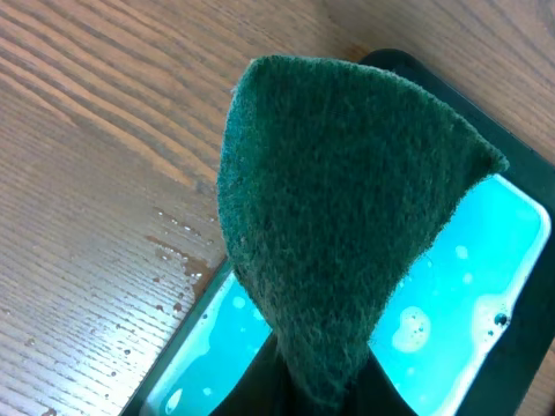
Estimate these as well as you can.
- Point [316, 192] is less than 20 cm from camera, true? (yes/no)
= Yes.
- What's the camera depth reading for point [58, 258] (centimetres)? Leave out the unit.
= 22.7
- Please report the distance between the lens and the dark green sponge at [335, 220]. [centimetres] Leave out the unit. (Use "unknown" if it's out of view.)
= 7.3
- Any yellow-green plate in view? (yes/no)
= No.
